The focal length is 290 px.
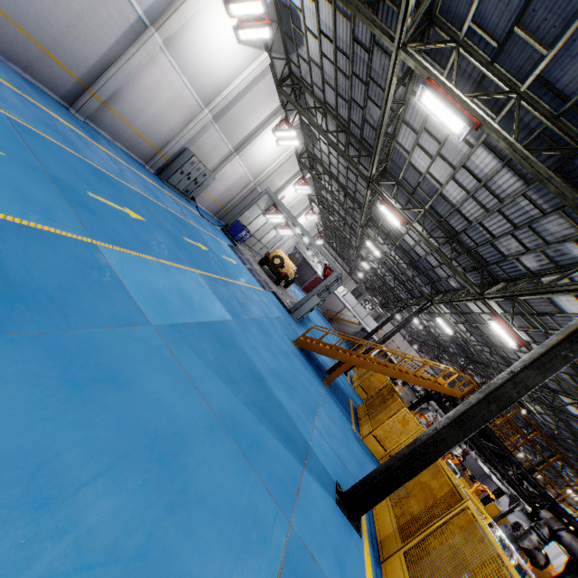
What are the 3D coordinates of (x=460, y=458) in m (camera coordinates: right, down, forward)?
(8.48, 8.39, 14.31)

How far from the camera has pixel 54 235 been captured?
4727 millimetres

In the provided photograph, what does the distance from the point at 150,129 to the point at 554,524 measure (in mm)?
21310

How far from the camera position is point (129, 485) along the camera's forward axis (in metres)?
2.92

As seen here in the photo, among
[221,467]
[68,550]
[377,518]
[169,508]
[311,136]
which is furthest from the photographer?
[311,136]

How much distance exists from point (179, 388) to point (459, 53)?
949 cm

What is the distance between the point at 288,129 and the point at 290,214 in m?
5.24

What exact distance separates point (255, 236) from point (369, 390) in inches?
602

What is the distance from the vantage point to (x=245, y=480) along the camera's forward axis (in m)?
4.39

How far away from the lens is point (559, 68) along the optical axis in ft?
18.9

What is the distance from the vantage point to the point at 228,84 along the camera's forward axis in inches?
545

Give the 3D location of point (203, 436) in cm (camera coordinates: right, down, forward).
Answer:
(-127, 220, 430)

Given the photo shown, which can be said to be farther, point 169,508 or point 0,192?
point 0,192

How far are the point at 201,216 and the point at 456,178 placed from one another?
44.7 feet

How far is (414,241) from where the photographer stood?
714 inches

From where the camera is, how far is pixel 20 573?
6.32 feet

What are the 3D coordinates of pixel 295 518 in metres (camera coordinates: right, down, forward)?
(0.11, 3.77, 4.73)

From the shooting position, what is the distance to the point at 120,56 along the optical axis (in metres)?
10.1

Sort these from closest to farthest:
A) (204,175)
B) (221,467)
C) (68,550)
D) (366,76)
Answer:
(68,550) → (221,467) → (366,76) → (204,175)

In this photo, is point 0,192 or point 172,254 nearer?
point 0,192

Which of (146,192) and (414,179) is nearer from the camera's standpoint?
(146,192)

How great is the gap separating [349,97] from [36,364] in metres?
14.4

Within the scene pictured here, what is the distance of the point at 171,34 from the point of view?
10.5 meters
